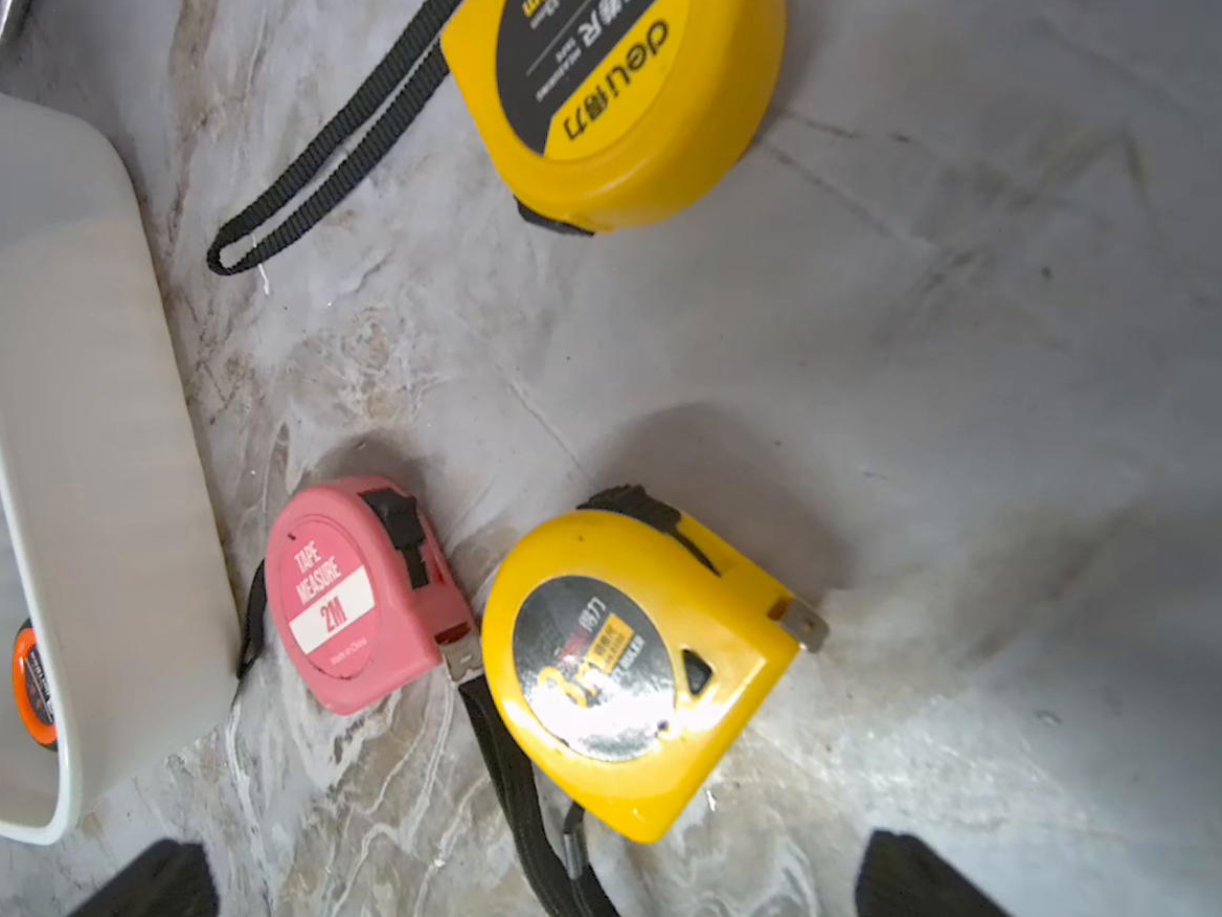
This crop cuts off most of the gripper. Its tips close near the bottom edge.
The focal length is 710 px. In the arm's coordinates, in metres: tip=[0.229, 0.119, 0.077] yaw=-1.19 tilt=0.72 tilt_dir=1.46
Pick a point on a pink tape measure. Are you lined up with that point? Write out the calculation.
Pink tape measure: at (355, 586)
Spot straight below the gripper: (680, 745)
Offset right in the picture ≈ -0.095 m
Offset up in the picture ≈ 0.009 m
Picture right, in the arm's axes = (cos(yaw), sin(yaw)) = (cos(-1.19), sin(-1.19)) = (0.372, -0.928)
Picture up, in the arm's axes = (-sin(yaw), cos(yaw)) = (0.928, 0.372)
Move = offset right * picture right + offset up * picture up = -0.095 * (0.372, -0.928) + 0.009 * (0.928, 0.372) = (-0.027, 0.092) m
Target = tip + move = (0.229, 0.119) + (-0.027, 0.092) = (0.202, 0.211) m
Length of the move = sqrt((-0.027)^2 + 0.092^2) = 0.096 m
Lined up (within 0.02 m)? 0.096 >= 0.02, so no
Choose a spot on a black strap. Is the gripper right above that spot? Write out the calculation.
Black strap: at (410, 71)
Spot straight below the gripper: (680, 745)
Offset right in the picture ≈ -0.087 m
Offset up in the picture ≈ 0.129 m
Picture right, in the arm's axes = (cos(yaw), sin(yaw)) = (cos(-1.19), sin(-1.19)) = (0.372, -0.928)
Picture up, in the arm's axes = (-sin(yaw), cos(yaw)) = (0.928, 0.372)
Move = offset right * picture right + offset up * picture up = -0.087 * (0.372, -0.928) + 0.129 * (0.928, 0.372) = (0.087, 0.129) m
Target = tip + move = (0.229, 0.119) + (0.087, 0.129) = (0.316, 0.248) m
Length of the move = sqrt(0.087^2 + 0.129^2) = 0.156 m
Lined up (within 0.02 m)? 0.156 >= 0.02, so no
